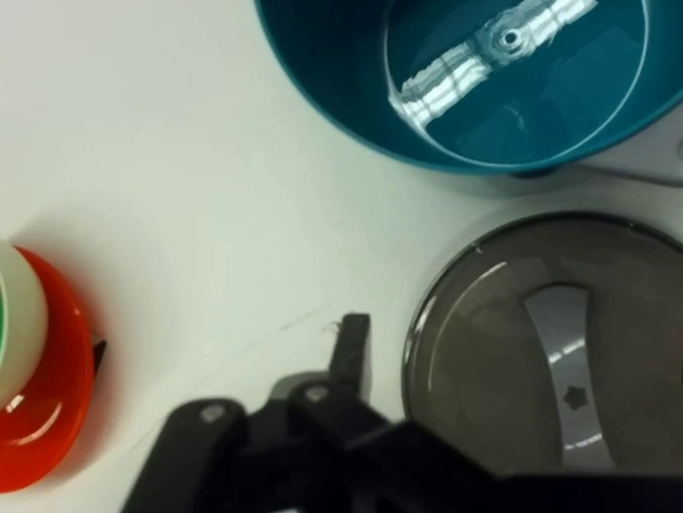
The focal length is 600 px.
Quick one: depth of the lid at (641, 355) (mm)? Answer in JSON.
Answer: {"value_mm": 178}
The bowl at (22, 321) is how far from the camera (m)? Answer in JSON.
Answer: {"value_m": 0.214}
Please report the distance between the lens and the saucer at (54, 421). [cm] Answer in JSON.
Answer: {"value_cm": 23.7}
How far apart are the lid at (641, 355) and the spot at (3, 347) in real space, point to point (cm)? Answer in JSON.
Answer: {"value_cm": 20.3}
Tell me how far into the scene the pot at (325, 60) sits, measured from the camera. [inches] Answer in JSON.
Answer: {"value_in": 6.7}
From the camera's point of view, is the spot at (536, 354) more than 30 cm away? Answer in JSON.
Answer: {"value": false}
